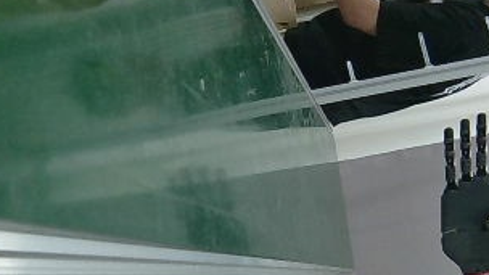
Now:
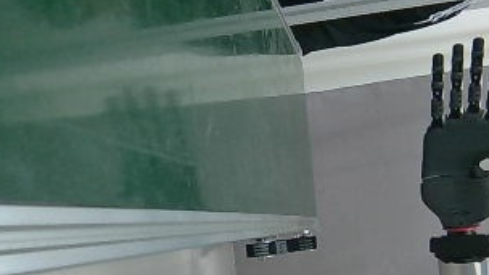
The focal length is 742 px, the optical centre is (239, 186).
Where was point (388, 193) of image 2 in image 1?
[416, 247]
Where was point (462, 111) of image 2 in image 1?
[472, 175]
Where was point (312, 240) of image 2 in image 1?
out of view
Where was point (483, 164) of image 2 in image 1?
out of view
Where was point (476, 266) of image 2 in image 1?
out of view
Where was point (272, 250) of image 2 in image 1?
out of view
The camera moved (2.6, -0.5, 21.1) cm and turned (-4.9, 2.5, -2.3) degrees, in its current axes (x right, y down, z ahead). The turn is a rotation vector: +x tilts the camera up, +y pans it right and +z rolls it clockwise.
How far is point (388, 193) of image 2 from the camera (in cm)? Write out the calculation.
In image 1: (416, 247)
Lens distortion: small
With the camera's turn undone = (416, 247) rotated by (4.9, -2.5, 2.3) degrees = (380, 189)
Parallax in x = 380 - 388 = -8 px, too small to triangulate
Estimated depth ≈ 146.1 cm
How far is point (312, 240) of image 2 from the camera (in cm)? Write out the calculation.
In image 1: out of view, so can't triangulate
Estimated depth ≈ 119.6 cm
